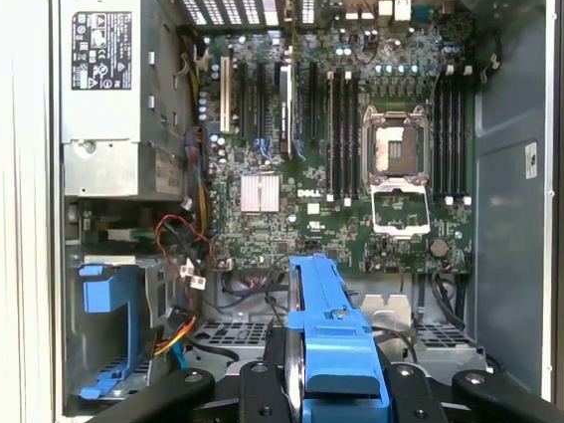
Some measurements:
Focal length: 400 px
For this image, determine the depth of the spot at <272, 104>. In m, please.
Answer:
Somewhere near 0.473 m.
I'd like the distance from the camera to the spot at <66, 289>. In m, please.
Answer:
Maybe 0.334 m.
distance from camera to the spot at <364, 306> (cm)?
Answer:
That's 38.0 cm.
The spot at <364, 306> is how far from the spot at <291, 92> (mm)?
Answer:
Close to 225 mm.
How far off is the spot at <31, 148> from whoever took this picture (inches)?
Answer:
19.7 in, roughly.
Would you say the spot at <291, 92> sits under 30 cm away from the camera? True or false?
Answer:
false
